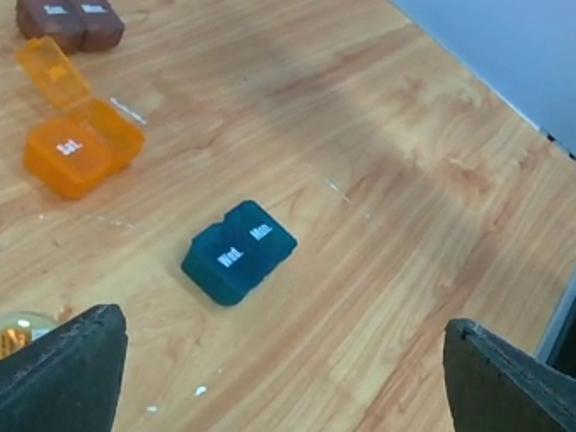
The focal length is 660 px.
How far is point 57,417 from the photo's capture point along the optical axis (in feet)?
0.35

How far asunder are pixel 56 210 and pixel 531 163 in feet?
1.44

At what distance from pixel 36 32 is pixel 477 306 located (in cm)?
33.1

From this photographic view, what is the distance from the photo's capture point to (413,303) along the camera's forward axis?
418 millimetres

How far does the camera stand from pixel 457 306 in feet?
1.43

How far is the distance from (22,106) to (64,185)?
0.227ft

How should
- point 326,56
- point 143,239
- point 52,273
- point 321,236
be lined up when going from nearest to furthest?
1. point 52,273
2. point 143,239
3. point 321,236
4. point 326,56

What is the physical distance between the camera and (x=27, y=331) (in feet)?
0.92

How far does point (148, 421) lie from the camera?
28.9 cm

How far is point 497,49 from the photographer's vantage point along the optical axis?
73.9 cm

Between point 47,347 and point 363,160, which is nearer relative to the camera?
point 47,347

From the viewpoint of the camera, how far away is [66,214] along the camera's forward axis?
0.34m

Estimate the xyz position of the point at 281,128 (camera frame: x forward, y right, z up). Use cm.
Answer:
(46.8, -0.5, 6.1)

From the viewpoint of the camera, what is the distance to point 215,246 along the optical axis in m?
0.34

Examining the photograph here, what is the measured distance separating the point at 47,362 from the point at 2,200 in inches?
9.70

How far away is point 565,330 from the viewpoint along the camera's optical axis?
1.519ft

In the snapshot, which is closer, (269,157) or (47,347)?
(47,347)

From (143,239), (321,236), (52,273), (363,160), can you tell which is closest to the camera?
(52,273)

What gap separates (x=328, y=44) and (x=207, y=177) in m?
0.23

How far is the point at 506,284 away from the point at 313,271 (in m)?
0.17

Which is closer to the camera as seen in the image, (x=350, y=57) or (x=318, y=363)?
(x=318, y=363)

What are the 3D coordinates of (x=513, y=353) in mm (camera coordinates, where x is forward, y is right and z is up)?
(113, 39, -24)

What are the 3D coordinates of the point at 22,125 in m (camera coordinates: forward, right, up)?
(0.363, -0.147, 0.050)
